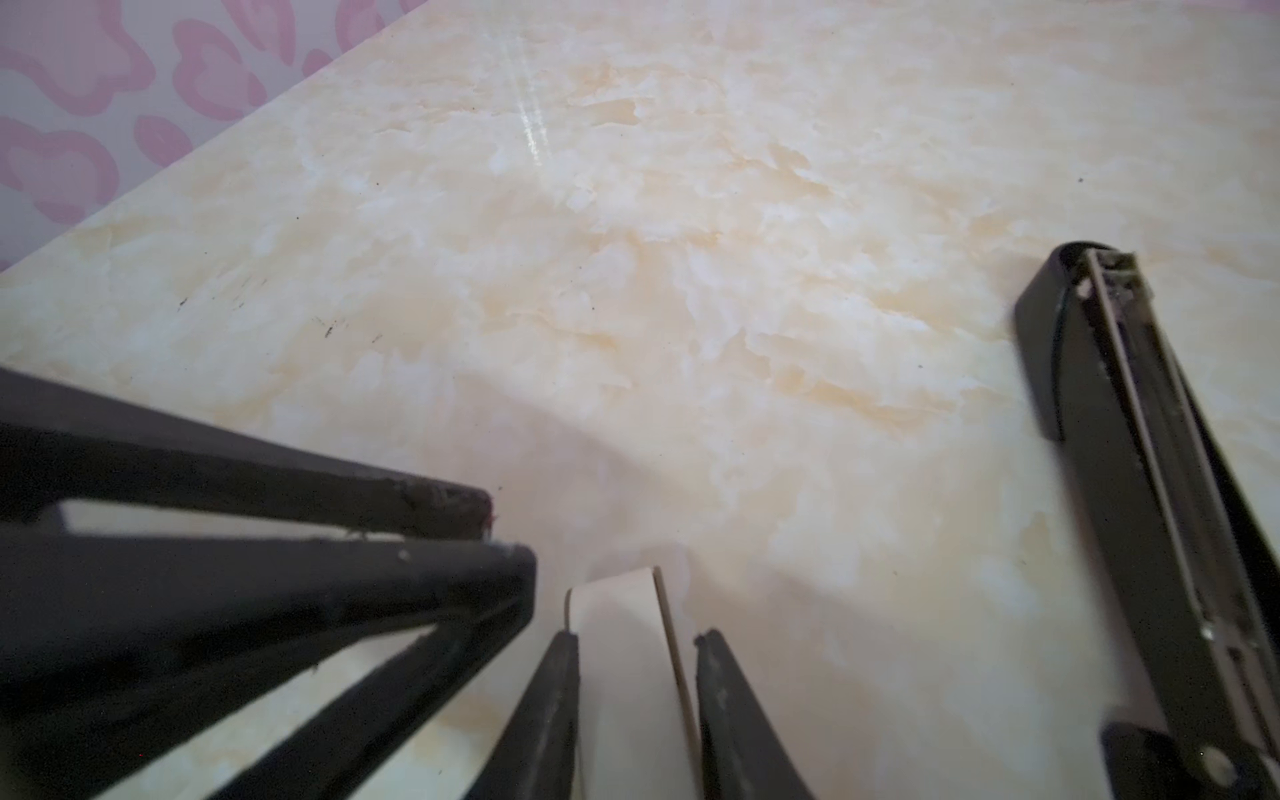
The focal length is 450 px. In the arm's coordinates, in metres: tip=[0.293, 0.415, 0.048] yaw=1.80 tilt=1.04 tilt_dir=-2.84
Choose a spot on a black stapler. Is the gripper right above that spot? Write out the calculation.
Black stapler: at (1122, 388)
Spot straight below the gripper: (634, 658)
Gap right in the picture ~ 0.139 m
Gap up in the picture ~ 0.063 m
Picture right, in the arm's axes = (cos(yaw), sin(yaw)) = (cos(1.80), sin(1.80)) = (-0.227, 0.974)
Picture up, in the arm's axes = (-sin(yaw), cos(yaw)) = (-0.974, -0.227)
Move = gap right * picture right + gap up * picture up = 0.139 * (-0.227, 0.974) + 0.063 * (-0.974, -0.227) = (-0.093, 0.121) m
Goal = tip + move = (0.293, 0.415) + (-0.093, 0.121) = (0.200, 0.536) m
Distance to move = sqrt((-0.093)**2 + 0.121**2) = 0.153 m
Lined up (within 0.02 m)? 0.153 >= 0.02, so no
